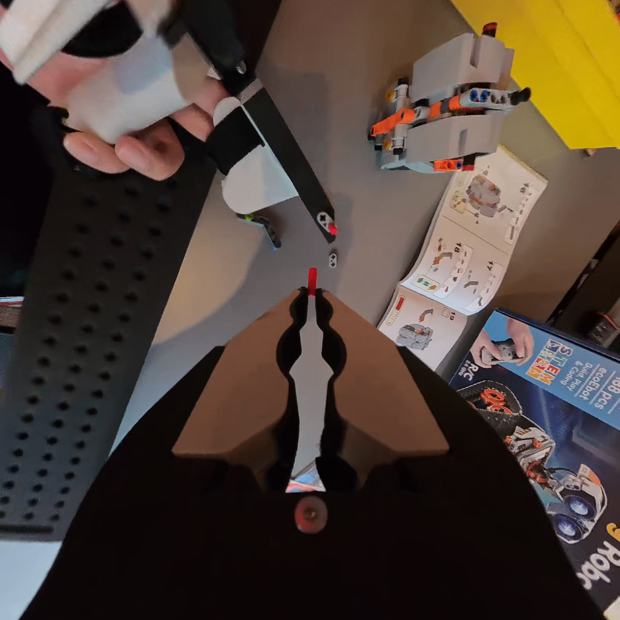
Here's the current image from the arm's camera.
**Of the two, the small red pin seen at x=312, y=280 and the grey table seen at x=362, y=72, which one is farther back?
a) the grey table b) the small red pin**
a)

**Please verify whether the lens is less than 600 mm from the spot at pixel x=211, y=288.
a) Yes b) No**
a)

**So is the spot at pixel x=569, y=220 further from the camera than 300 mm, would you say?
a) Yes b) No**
a)

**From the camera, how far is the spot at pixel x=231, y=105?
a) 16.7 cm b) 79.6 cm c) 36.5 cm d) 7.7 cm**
a)

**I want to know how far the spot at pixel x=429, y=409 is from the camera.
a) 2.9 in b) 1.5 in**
a)

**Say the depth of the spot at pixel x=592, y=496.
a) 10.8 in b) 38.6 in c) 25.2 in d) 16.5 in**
a)

